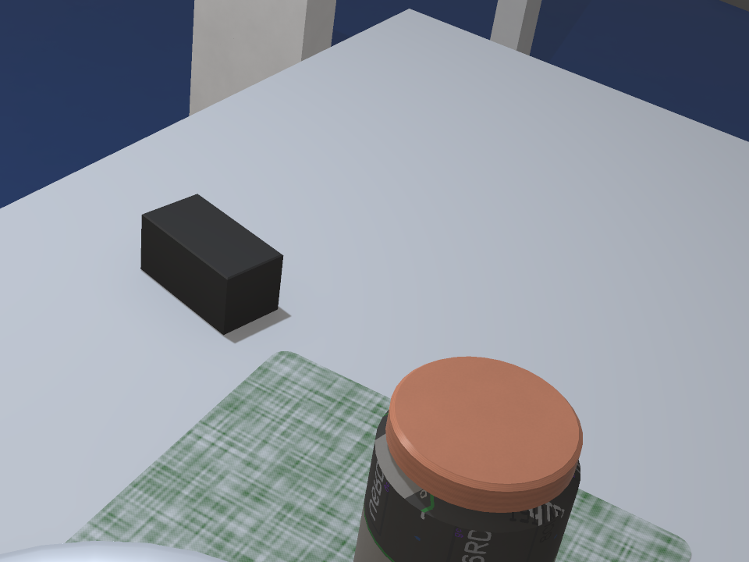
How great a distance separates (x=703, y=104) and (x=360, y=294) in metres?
1.964

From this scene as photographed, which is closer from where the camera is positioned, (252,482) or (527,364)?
(252,482)

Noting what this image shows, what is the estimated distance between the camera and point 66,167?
6.523 feet

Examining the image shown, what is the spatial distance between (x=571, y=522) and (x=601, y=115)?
0.444 meters

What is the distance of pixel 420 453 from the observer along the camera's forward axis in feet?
1.449

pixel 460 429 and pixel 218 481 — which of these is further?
pixel 218 481

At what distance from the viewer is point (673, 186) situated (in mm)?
859

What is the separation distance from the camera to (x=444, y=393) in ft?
1.545

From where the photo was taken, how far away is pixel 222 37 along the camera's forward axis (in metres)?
1.753

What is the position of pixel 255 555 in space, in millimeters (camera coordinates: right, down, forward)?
(-53, 122, 535)

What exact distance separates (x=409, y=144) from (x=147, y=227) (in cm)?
24.8

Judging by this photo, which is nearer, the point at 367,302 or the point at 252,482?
the point at 252,482

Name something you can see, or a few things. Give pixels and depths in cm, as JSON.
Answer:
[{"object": "box", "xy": [211, 263], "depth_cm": 64.4}]

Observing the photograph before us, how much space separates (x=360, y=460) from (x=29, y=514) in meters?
0.158

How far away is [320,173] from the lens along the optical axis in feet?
2.658

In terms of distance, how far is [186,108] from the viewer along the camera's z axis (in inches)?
86.78

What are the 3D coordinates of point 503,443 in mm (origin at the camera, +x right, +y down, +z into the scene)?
(49, 61, 452)

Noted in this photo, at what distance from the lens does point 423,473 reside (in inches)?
17.38
